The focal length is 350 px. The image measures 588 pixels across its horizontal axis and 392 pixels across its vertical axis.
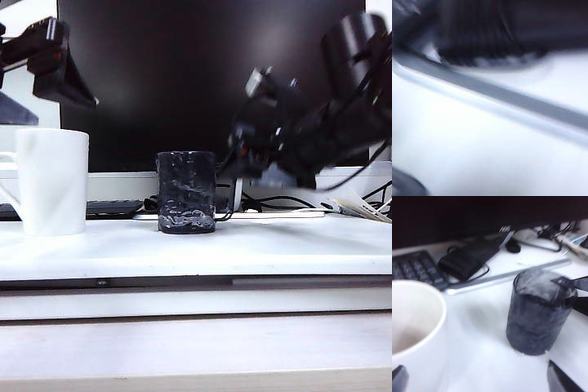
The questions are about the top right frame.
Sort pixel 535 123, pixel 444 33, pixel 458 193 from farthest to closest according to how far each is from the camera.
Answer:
pixel 444 33, pixel 535 123, pixel 458 193

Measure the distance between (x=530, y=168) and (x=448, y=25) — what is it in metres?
0.14

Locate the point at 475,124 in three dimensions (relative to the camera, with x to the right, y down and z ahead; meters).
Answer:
(-0.009, 0.018, 0.232)

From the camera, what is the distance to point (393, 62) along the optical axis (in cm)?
28.2

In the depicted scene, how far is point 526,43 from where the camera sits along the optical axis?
26.7 centimetres

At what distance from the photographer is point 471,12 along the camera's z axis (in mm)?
283

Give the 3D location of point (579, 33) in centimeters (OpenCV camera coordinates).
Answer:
(6.4, -4.6, 26.7)

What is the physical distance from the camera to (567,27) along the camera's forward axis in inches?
10.53

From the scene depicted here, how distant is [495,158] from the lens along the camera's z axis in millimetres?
208

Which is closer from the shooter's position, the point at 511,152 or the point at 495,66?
the point at 511,152

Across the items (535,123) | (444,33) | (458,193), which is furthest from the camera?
(444,33)

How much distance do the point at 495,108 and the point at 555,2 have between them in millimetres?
97

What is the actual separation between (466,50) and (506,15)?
0.04 meters

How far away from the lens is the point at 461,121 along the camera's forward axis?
23.6 cm

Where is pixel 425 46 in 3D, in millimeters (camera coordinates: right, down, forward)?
(-54, -44, 291)

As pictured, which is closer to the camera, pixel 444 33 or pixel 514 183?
pixel 514 183

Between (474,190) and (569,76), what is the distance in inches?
4.60

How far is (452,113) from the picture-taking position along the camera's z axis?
0.24 meters

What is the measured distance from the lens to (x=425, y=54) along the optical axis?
28.7 centimetres

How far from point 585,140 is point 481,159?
2.42 inches

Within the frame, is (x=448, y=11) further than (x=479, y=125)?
Yes

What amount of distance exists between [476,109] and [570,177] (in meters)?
0.08

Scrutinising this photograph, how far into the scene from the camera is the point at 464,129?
0.751 ft
